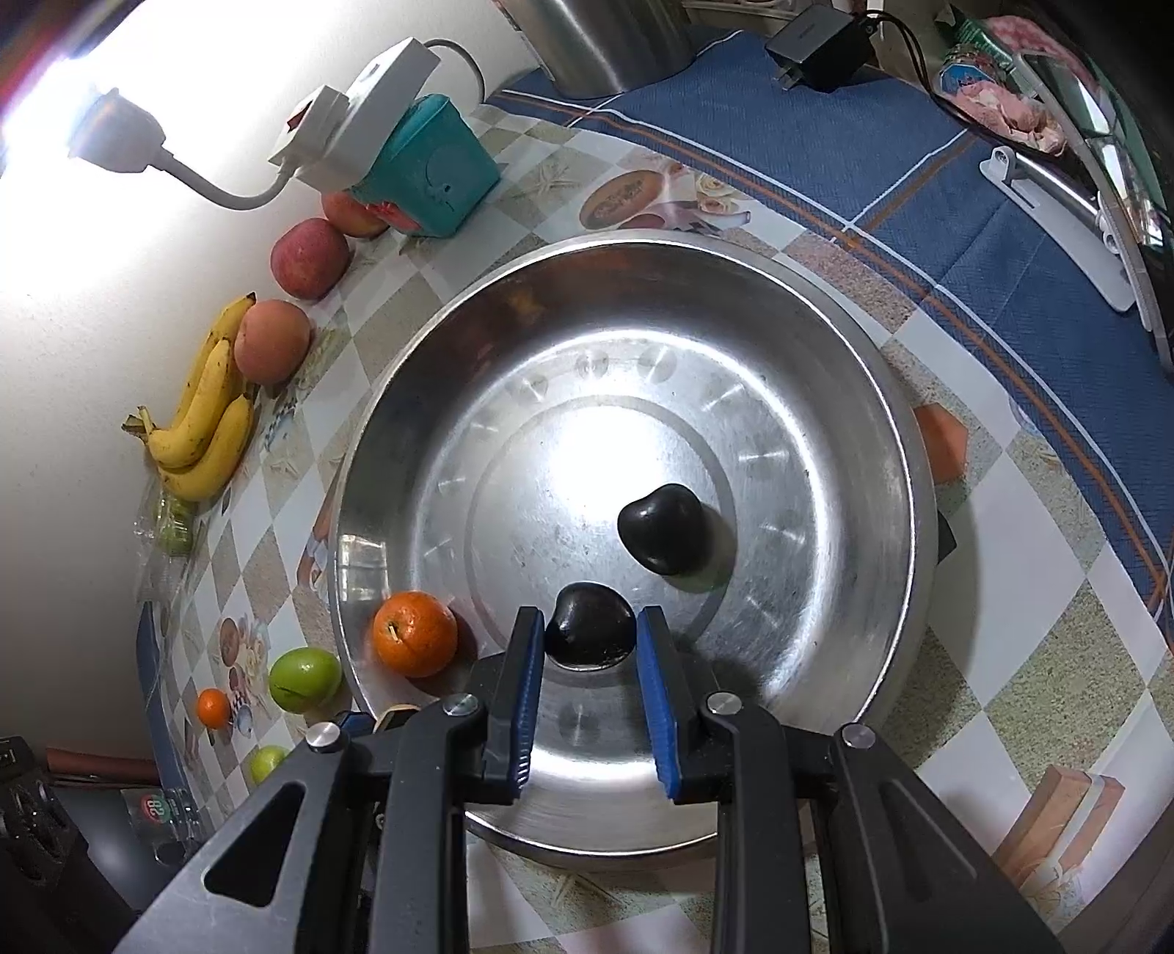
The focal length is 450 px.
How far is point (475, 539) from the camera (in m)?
0.19
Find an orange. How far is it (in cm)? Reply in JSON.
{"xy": [414, 633], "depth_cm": 15.9}
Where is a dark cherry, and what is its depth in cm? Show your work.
Pixel: (591, 632)
Endpoints: (590, 582), (590, 671)
Size in the image = 671 - 582 = 89 px
Real size: about 2.6 cm
Distance = focal length * real size / size in the image = 450 * 2.6 / 89 = 13.1 cm
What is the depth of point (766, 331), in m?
0.14
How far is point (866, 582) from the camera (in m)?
0.11
